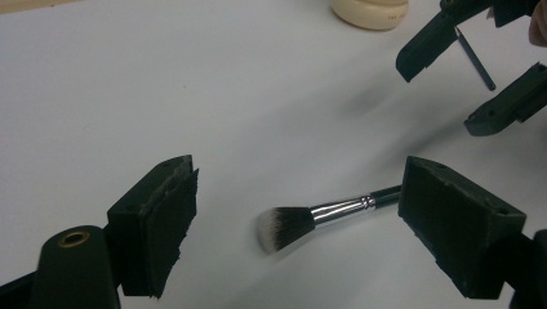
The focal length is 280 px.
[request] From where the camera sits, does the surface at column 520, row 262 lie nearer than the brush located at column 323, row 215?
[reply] yes
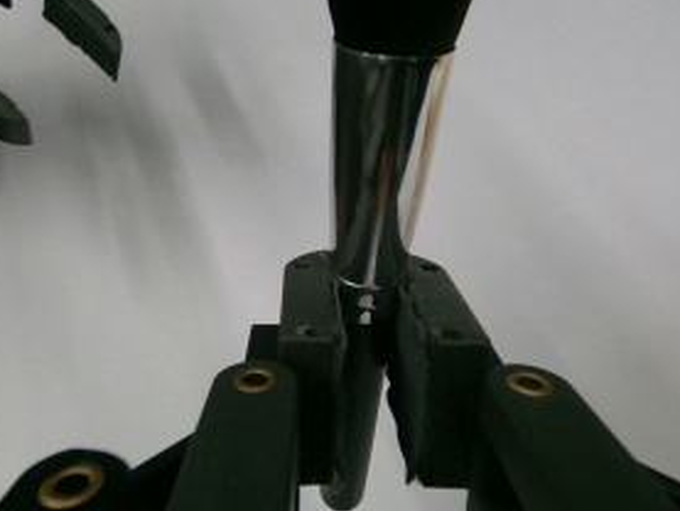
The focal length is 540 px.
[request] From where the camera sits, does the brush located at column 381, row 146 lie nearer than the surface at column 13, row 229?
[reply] yes
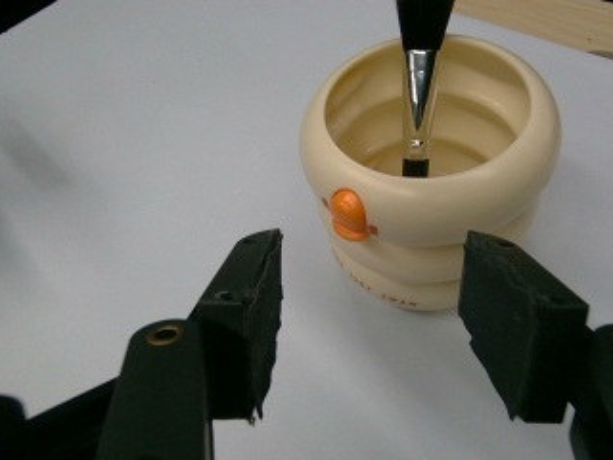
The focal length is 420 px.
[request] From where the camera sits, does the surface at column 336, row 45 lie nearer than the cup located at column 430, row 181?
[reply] no
